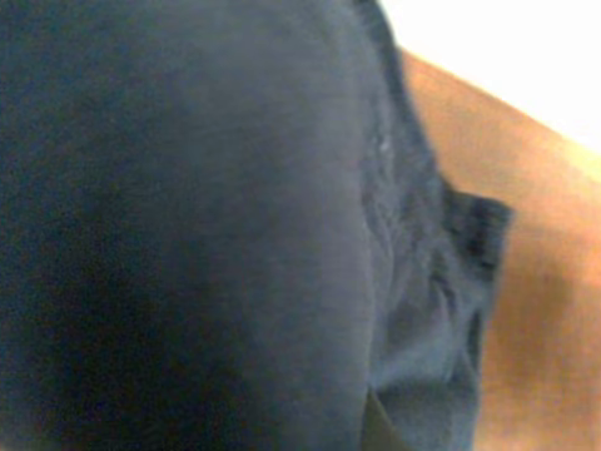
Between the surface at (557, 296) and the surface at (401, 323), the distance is 19.5 cm.
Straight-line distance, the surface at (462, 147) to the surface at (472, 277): 9.8 cm.
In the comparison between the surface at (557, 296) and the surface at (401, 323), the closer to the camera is the surface at (401, 323).
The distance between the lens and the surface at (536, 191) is 34.7 cm.
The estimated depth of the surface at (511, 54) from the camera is 29.4 cm.
